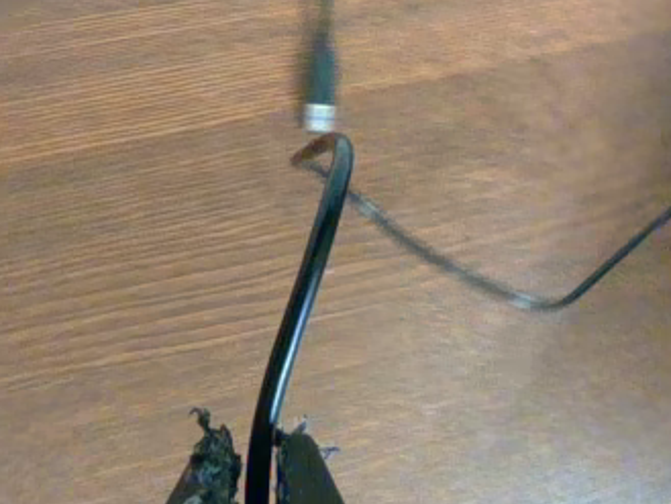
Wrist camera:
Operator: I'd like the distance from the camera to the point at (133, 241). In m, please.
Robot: 0.307 m
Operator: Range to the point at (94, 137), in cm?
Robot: 30.8 cm
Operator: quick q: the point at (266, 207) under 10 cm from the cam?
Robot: nope
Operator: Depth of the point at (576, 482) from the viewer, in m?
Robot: 0.336 m
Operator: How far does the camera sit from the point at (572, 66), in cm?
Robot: 35.8 cm
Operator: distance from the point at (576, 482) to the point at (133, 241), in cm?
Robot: 24.3 cm
